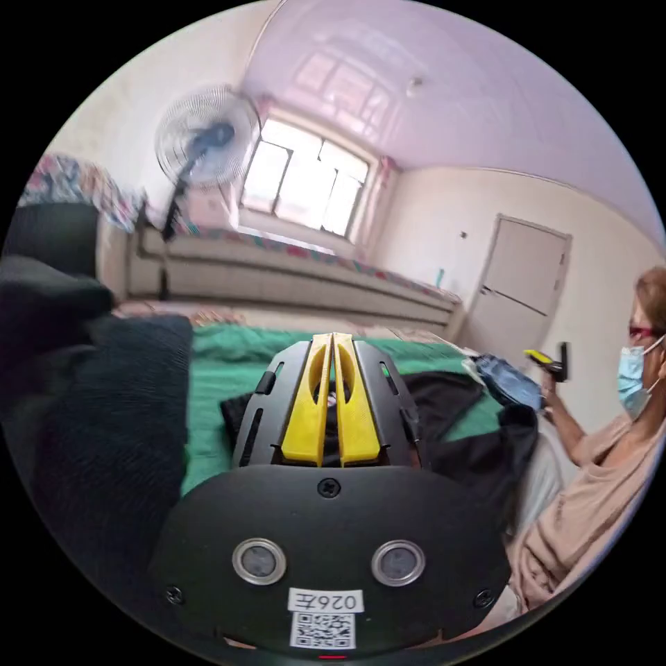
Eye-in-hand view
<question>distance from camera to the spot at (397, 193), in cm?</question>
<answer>approx. 376.5 cm</answer>
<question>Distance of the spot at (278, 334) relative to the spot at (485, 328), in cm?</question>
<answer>approx. 320.3 cm</answer>
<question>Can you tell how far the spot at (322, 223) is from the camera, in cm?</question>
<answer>approx. 372.7 cm</answer>
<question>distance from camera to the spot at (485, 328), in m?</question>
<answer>approx. 2.616 m</answer>
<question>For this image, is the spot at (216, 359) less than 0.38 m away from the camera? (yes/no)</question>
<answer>no</answer>
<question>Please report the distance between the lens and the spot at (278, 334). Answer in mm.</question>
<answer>approx. 881 mm</answer>
